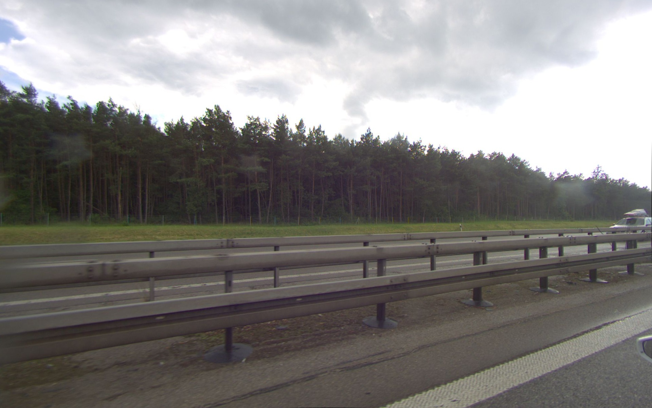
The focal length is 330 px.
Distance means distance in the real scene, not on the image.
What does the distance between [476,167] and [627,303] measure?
69602 millimetres

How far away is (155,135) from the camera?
41.5 metres

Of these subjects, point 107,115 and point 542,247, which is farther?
point 107,115

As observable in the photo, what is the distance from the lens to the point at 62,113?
36900 millimetres

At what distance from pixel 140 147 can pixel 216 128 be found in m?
9.02

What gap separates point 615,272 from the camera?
8029 mm

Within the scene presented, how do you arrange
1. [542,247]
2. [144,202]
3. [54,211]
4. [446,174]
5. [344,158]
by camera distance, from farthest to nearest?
[446,174], [344,158], [144,202], [54,211], [542,247]

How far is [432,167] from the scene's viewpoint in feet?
200

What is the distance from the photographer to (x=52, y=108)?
36.4 m

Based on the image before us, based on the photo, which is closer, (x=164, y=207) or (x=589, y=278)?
(x=589, y=278)

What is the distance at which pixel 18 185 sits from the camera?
41.7m

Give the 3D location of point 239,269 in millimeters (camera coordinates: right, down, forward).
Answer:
(-918, 624, 3442)

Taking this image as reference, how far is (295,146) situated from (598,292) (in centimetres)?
4622

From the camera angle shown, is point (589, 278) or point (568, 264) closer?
point (568, 264)

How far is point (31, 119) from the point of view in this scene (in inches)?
1396

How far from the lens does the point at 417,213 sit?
64790mm

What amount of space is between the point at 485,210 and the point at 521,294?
7695 cm

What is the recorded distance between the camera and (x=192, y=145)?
139ft

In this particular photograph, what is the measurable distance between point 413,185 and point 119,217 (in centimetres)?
4474

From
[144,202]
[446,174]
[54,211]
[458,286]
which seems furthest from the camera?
[446,174]

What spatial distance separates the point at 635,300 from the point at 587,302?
0.78 meters

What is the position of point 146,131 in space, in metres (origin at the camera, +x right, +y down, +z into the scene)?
(-22.23, -8.79, 40.90)

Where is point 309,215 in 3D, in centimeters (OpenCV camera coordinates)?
(-319, 142, 5477)
